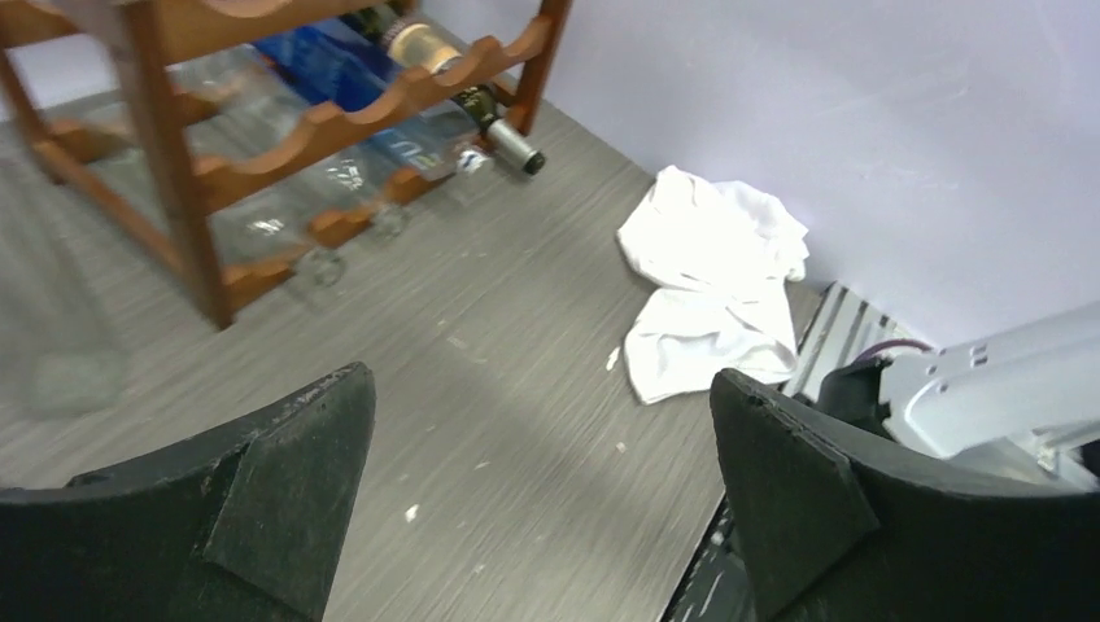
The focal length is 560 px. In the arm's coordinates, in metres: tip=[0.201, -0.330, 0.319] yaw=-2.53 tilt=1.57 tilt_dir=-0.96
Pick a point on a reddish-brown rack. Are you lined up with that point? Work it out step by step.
Reddish-brown rack: at (155, 33)
Where the gripper would land, going straight down: (418, 620)
Error right in the picture ~ -0.180 m
Error up in the picture ~ 0.186 m
Picture right, in the arm's axes = (cos(yaw), sin(yaw)) = (cos(-2.53), sin(-2.53)) = (-0.819, -0.574)
Picture up, in the arm's axes = (-sin(yaw), cos(yaw)) = (0.574, -0.819)
Move = error right * picture right + error up * picture up = -0.180 * (-0.819, -0.574) + 0.186 * (0.574, -0.819) = (0.254, -0.049) m
Goal = tip + move = (0.201, -0.330) + (0.254, -0.049) = (0.455, -0.379) m
Distance to move = sqrt(0.254**2 + (-0.049)**2) = 0.259 m
Lined up (within 0.02 m)? 0.259 >= 0.02, so no
